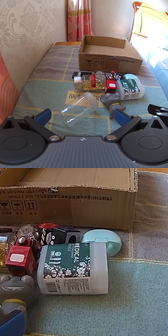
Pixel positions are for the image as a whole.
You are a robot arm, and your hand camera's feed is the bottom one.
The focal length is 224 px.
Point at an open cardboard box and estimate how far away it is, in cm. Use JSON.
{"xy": [63, 200], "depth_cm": 32.8}
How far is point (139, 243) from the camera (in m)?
0.348
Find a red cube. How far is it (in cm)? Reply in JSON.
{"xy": [20, 260], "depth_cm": 25.8}
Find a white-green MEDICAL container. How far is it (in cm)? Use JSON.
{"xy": [72, 268], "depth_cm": 25.7}
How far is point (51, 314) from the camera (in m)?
0.261
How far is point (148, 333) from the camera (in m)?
0.246
